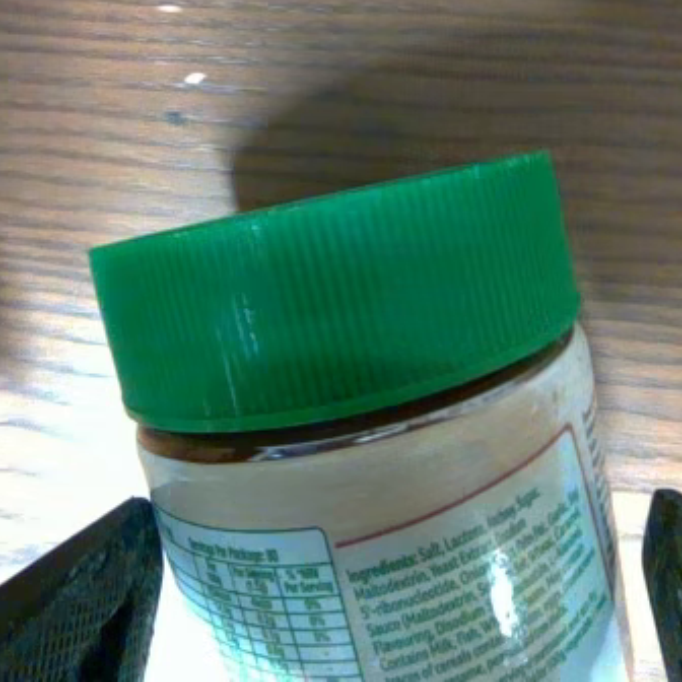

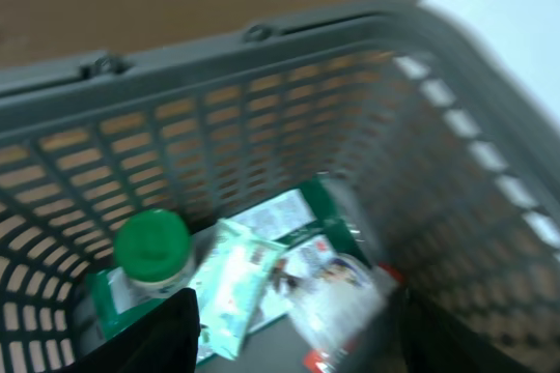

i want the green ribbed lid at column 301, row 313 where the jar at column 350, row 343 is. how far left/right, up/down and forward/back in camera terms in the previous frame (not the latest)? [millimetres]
Right 5mm / down 3mm / back 0mm.

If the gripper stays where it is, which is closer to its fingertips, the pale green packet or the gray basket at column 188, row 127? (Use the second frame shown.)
The gray basket.

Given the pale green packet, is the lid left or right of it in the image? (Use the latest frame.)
Left.

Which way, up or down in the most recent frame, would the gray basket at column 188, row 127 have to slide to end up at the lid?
Down.

